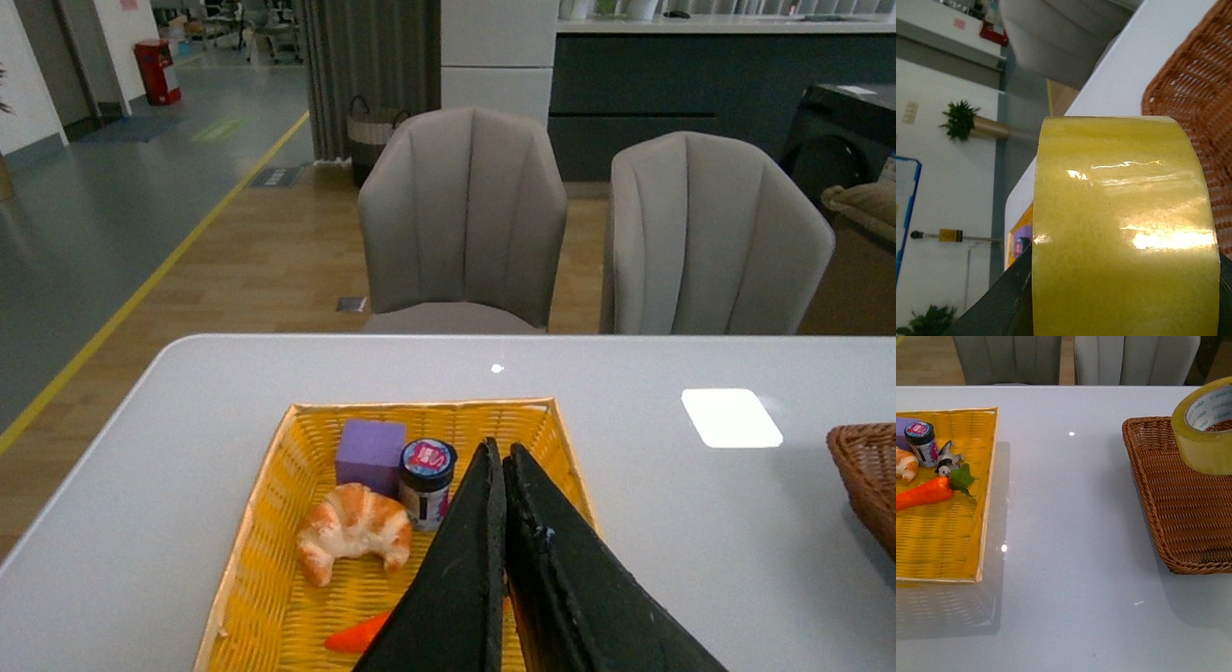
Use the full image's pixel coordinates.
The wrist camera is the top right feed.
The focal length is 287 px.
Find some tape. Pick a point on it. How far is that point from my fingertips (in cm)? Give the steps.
Where the fingertips would meet: at (1118, 239), depth ≈ 10.0 cm
Tape: at (1126, 236), depth ≈ 7.2 cm
Forward = object depth - fingertip depth = 7.2 - 10.0 = -2.8 cm
Right of the fingertips ≈ 0.0 cm
Down from the fingertips ≈ -0.7 cm
Straight-line distance = √(forward² + right² + down²) = √((-2.8)² + 0.0² + (-0.7)²) = 2.9 cm
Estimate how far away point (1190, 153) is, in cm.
8.6
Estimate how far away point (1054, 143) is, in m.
0.086
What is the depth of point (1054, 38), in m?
1.191
